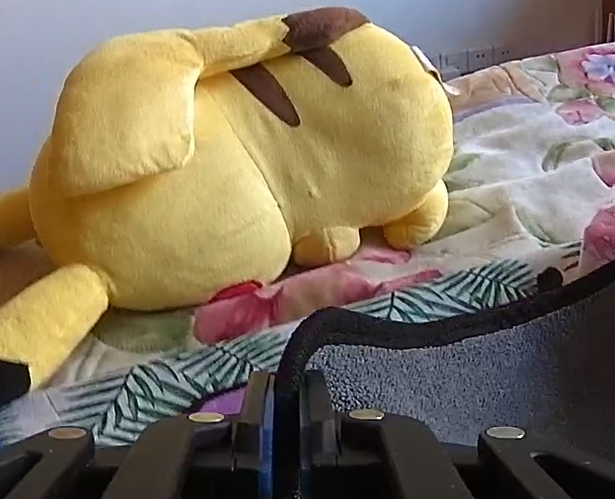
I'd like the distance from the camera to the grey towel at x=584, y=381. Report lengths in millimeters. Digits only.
198
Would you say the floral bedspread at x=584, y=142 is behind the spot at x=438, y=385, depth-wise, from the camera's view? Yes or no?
yes
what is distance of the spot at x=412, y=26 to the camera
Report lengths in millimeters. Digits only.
1540
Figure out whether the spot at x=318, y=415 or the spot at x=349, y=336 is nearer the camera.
spot at x=318, y=415
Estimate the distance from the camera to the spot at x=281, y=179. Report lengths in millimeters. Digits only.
514
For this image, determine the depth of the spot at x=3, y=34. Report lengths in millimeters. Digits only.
1271
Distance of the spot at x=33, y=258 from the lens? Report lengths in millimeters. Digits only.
600
